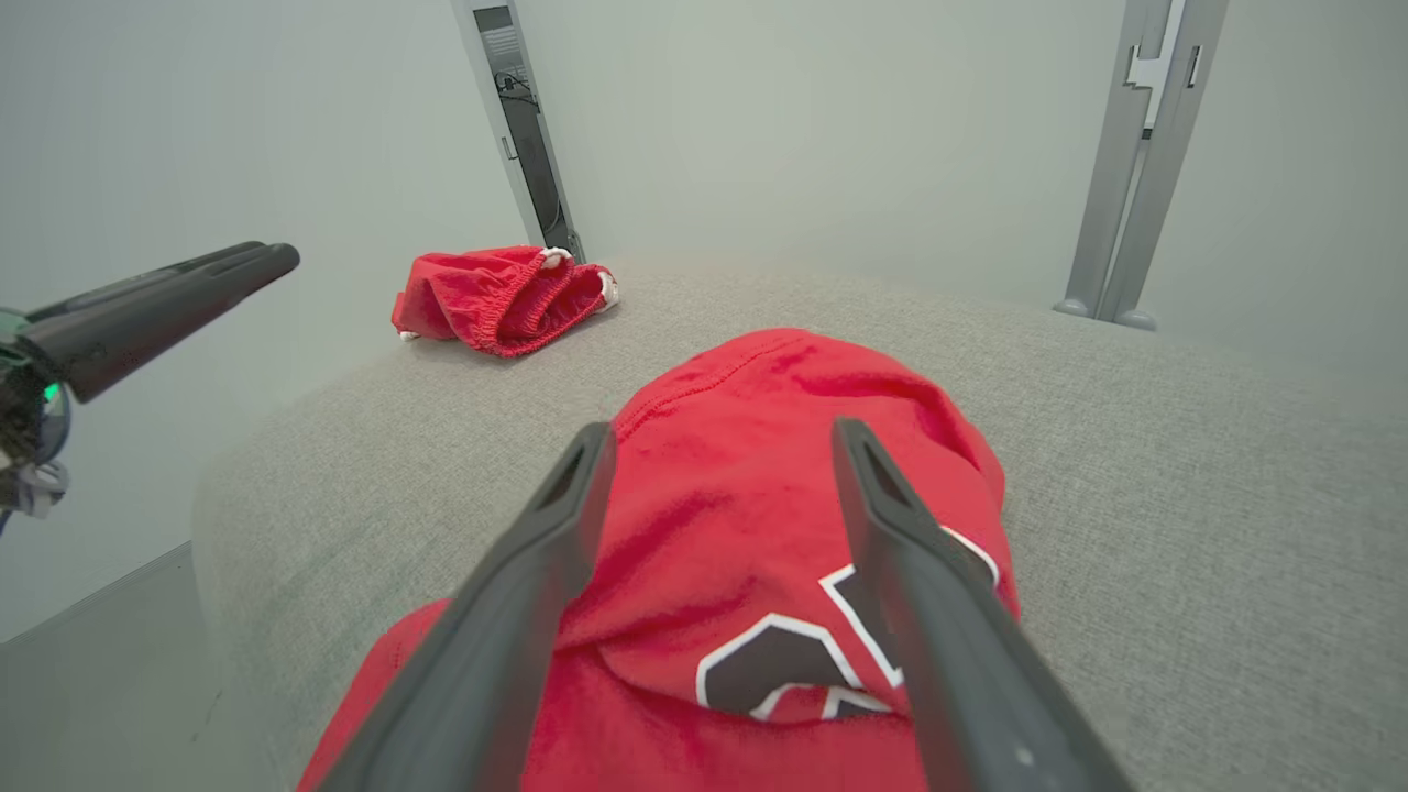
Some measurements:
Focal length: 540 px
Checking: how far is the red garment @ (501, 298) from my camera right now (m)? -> 0.399 meters.
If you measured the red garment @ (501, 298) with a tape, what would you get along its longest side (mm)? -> 173 millimeters.
